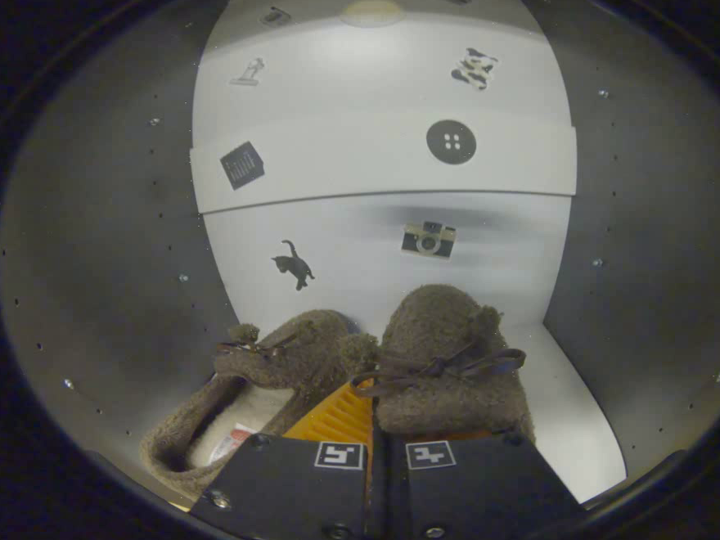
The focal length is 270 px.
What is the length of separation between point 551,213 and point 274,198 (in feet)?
0.825

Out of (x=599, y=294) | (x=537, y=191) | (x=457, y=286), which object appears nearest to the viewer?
(x=599, y=294)

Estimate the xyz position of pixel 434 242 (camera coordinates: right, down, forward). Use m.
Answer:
(0.065, -0.028, 0.227)

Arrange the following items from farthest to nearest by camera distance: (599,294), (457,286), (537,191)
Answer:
(457,286), (537,191), (599,294)

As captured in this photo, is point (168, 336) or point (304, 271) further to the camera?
point (304, 271)

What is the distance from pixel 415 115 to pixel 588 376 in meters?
0.292

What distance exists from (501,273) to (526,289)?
0.128 feet

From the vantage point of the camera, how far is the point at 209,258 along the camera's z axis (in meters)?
0.254

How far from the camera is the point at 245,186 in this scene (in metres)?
0.220

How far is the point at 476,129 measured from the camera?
0.560 feet

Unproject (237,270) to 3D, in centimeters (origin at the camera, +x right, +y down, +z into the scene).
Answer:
(-13.1, 0.0, 26.7)

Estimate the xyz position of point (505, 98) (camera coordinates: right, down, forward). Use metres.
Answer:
(0.114, -0.163, 0.150)

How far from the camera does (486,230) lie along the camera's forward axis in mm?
214

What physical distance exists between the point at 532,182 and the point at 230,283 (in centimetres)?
32.2

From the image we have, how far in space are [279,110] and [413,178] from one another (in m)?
0.135

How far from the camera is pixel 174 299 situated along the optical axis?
0.197 m

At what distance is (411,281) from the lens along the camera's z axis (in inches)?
9.81

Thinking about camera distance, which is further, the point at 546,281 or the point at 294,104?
the point at 546,281

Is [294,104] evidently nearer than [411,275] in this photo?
Yes

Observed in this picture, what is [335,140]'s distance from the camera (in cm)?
19.2

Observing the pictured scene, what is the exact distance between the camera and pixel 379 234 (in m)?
0.230

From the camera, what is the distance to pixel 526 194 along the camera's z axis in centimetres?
19.0

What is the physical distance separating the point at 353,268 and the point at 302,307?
79 millimetres
